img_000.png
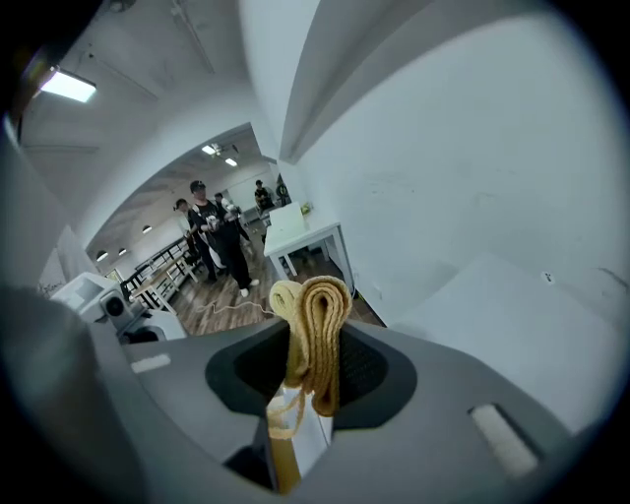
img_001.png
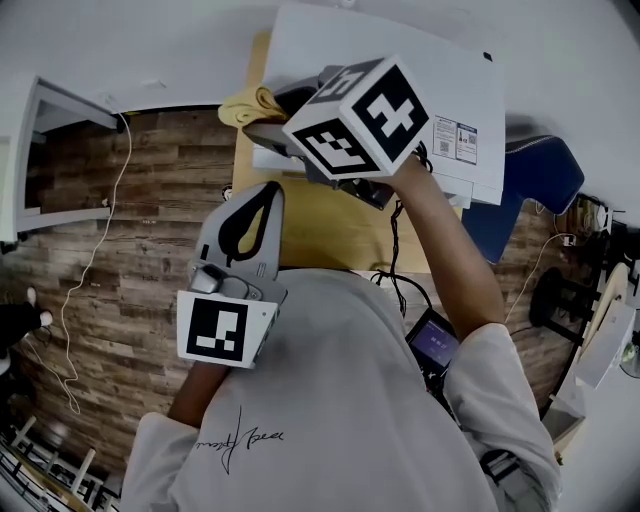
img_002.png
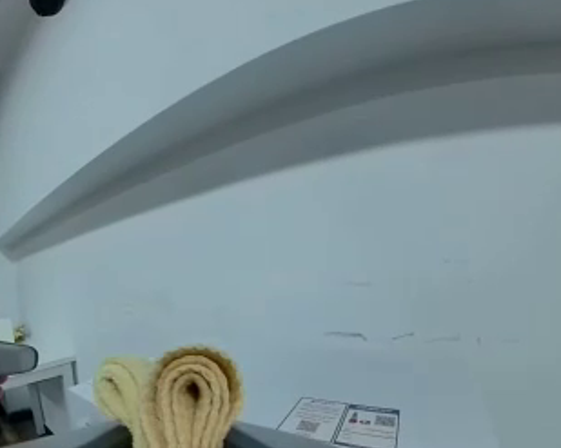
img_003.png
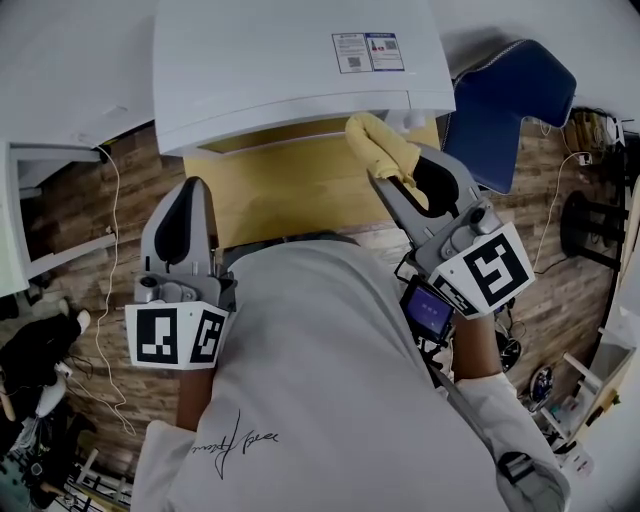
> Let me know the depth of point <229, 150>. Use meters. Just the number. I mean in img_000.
3.88
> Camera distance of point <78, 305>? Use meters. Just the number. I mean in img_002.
0.93
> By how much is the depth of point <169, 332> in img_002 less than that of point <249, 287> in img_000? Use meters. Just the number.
1.53
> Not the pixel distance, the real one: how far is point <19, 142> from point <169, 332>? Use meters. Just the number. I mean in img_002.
1.38
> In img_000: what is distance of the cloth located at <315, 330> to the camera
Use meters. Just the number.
0.08
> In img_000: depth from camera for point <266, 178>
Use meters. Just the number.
4.66
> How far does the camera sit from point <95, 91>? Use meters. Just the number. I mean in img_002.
0.71
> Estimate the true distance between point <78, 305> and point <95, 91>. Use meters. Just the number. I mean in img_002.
0.87
